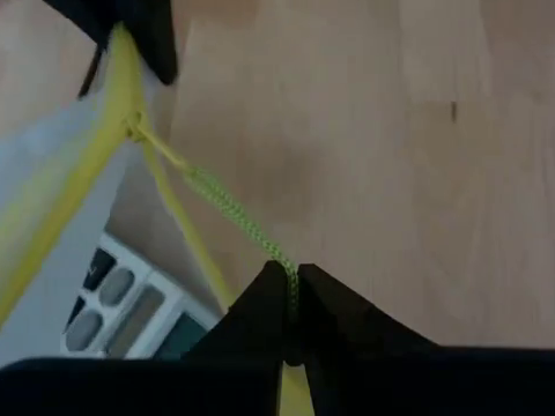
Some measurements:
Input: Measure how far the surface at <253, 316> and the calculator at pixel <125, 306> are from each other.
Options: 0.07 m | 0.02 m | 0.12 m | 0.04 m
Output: 0.12 m
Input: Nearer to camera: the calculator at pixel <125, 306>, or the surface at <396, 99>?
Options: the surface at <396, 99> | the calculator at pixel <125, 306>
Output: the calculator at pixel <125, 306>
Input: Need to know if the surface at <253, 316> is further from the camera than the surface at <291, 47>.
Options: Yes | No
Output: No
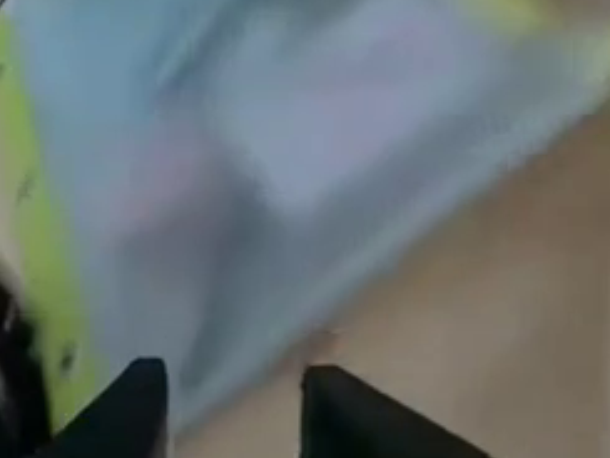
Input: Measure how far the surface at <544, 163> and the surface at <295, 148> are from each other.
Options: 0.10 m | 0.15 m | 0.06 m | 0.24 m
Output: 0.10 m
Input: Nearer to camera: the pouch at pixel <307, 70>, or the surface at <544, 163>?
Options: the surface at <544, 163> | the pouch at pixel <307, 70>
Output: the surface at <544, 163>
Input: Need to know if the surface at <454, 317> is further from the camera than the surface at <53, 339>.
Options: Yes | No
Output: No
